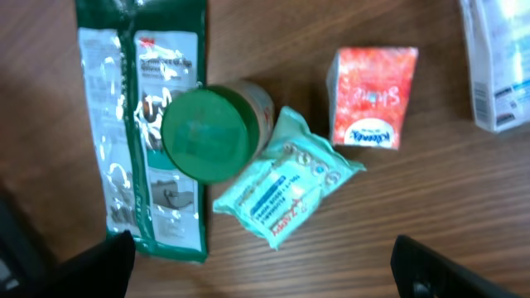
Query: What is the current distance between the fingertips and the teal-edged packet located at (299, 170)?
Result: 13.2 centimeters.
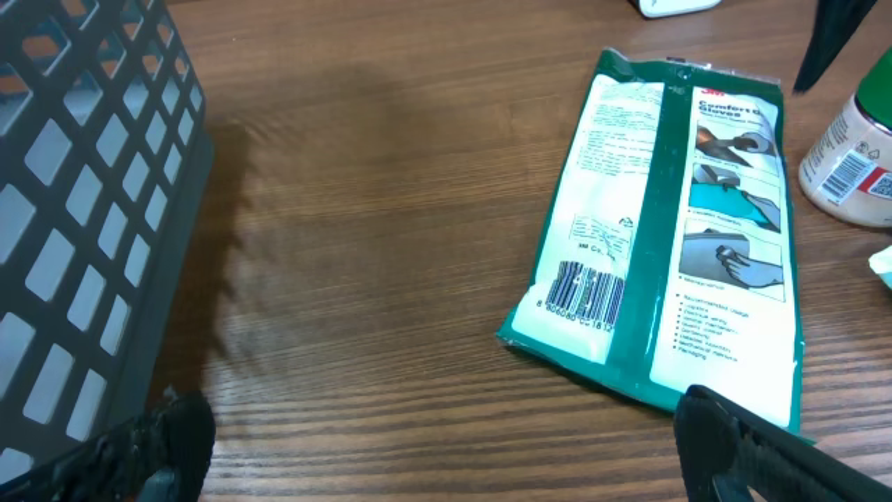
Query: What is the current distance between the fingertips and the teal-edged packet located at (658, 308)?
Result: 17.1 centimeters.
